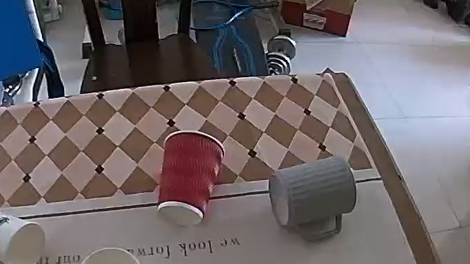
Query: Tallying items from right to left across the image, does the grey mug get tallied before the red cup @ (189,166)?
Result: yes
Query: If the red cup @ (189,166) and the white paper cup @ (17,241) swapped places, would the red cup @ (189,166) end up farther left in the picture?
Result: yes
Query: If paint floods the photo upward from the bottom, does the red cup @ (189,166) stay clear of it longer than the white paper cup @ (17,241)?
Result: yes
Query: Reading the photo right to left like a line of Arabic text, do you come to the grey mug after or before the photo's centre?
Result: before
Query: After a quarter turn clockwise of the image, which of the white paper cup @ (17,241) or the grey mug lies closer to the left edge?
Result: the white paper cup
